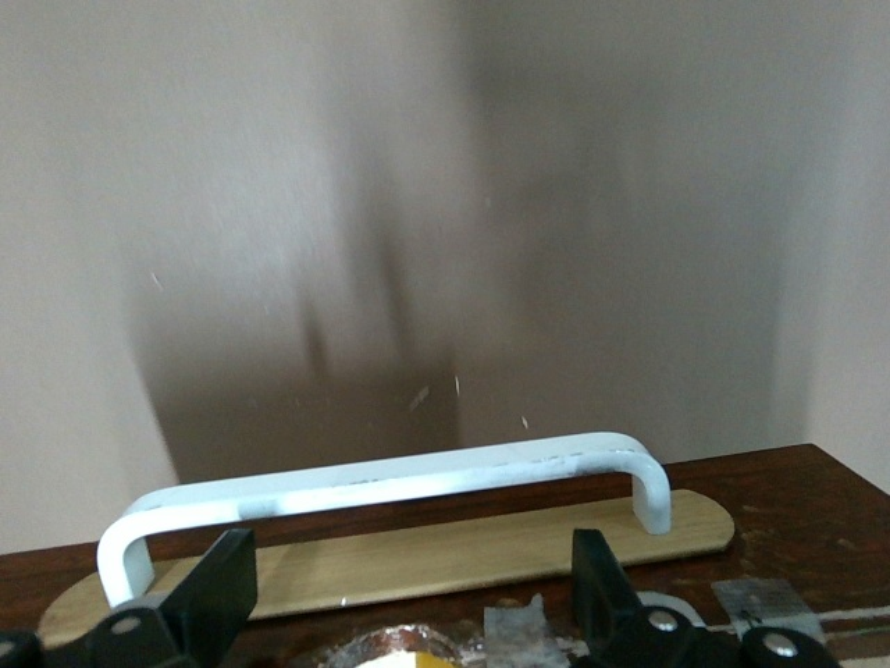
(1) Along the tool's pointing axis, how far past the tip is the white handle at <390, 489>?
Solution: approx. 0.013 meters
